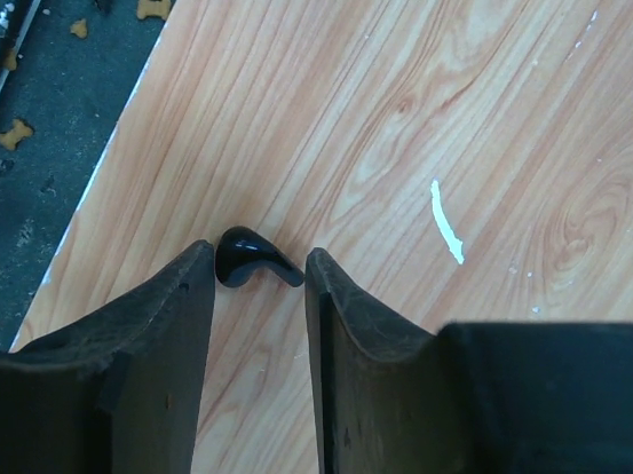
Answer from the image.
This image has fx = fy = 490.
The sideways correction needed to align the end effector with the glossy black earbud at (x=247, y=253) is 0.3 centimeters left.
